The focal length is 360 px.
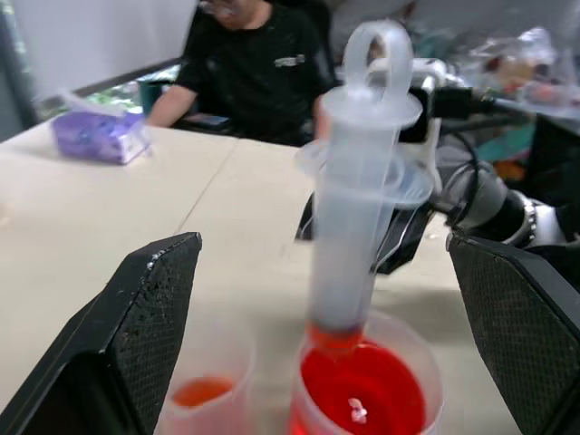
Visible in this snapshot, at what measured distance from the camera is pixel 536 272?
0.227 feet

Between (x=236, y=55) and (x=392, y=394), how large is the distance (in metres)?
1.046

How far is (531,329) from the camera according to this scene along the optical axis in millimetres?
67

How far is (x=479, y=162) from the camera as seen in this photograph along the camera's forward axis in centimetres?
29.7

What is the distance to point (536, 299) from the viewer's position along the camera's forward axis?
0.066 m

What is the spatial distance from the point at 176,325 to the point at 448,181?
26.9 cm

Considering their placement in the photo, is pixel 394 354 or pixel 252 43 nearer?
pixel 394 354

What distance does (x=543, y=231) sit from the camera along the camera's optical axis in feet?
1.111

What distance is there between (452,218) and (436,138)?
0.119 metres

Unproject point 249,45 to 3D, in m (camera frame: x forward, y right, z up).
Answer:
(1.063, -0.116, 0.517)

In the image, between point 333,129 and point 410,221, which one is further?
point 410,221

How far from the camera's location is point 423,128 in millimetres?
207

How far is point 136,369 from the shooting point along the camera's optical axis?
6.4cm

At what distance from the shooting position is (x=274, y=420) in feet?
0.918

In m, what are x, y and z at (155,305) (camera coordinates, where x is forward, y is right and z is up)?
(0.071, -0.027, -0.017)

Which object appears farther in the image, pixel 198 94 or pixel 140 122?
pixel 198 94

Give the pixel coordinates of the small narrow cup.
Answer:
(207,400)

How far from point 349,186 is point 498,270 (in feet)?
0.242
